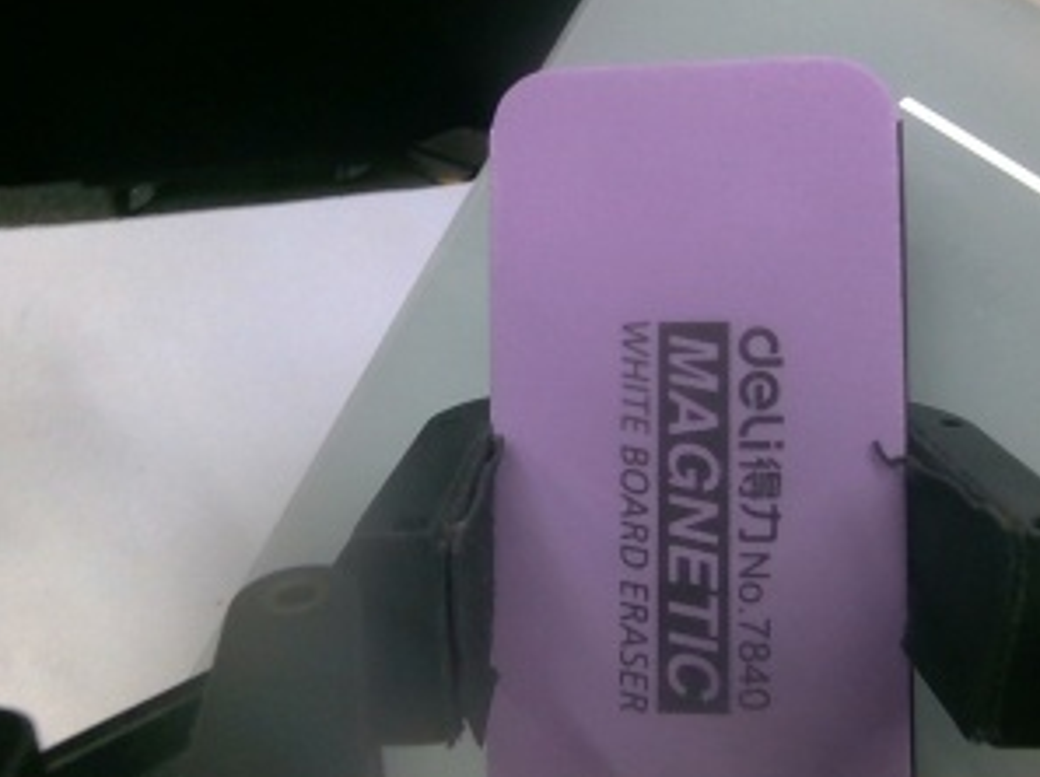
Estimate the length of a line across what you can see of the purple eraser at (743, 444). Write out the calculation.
Real span ≈ 4.6 cm
Edges: (505, 444), (901, 444)
Span in the image = 901 - 505 = 396 px
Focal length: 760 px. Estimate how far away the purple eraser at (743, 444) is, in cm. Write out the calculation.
Distance = focal length * real span / span in the image = 760 * 4.6 / 396 = 8.8 cm
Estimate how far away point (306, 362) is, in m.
0.388
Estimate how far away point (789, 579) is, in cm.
8.8
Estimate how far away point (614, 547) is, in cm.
9.0
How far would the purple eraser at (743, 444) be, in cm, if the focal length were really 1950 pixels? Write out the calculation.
Distance = focal length * real span / span in the image = 1950 * 4.6 / 396 = 22.7 cm
